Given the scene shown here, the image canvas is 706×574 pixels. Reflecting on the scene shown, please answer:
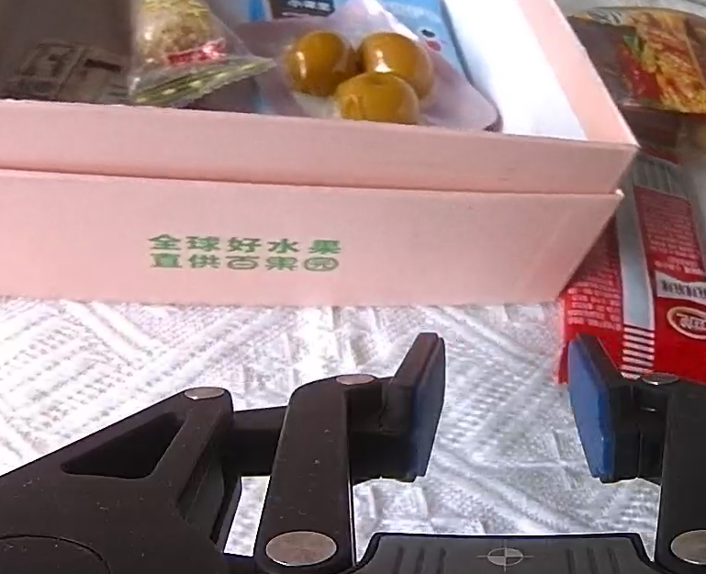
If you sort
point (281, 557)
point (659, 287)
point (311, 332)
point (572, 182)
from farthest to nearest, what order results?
point (659, 287), point (311, 332), point (572, 182), point (281, 557)

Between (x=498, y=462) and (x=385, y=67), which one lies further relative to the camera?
(x=385, y=67)

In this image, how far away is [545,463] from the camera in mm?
182

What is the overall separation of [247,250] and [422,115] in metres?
0.090

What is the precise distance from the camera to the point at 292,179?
15.4cm

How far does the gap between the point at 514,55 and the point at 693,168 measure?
0.370ft

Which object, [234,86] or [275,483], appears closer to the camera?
[275,483]

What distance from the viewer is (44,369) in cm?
16.9

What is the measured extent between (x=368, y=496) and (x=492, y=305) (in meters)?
0.076

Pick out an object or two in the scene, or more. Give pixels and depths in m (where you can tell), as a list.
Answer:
- blue packet [417, 10]
- open pink box [244, 220]: 0.162 m
- wrapped golden snack [171, 28]: 0.202 m

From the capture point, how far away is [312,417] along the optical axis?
0.095m

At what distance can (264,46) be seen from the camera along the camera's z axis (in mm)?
223

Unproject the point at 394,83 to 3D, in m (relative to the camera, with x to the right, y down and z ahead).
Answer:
(0.012, -0.064, 0.211)

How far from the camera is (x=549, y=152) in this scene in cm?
15.9

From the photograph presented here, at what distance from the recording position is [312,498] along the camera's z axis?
0.077m

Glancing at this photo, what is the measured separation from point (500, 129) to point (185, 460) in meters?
0.195

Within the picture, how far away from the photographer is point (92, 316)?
0.595 feet

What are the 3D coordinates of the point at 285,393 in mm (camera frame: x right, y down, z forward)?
(-18, 28, 181)
